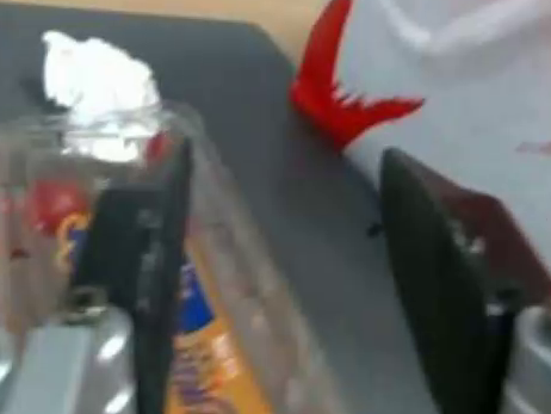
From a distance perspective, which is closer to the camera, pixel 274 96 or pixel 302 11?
pixel 274 96

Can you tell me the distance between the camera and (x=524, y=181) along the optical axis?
0.274 m

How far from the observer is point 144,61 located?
39.7 cm

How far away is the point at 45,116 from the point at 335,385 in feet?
0.627

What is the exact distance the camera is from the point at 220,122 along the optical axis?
38.6cm

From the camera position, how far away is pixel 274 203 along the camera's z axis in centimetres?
34.5

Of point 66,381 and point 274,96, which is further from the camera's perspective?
point 274,96

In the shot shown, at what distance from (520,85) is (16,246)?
22.2 cm

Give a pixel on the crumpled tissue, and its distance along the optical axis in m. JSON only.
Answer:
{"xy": [98, 79], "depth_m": 0.307}

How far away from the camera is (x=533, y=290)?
0.089 m

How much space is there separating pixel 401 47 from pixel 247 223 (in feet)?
0.365

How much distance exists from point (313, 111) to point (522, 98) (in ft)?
0.566

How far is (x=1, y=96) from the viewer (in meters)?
0.316

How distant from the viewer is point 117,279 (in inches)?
3.45

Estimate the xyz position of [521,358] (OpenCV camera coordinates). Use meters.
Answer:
(0.034, 0.016, 0.083)

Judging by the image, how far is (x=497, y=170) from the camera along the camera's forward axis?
28.4 cm

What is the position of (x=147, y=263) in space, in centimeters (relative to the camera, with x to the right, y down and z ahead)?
(-2.0, 0.7, 9.1)

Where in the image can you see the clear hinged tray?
[211, 358]

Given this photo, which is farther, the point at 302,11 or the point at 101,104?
the point at 302,11
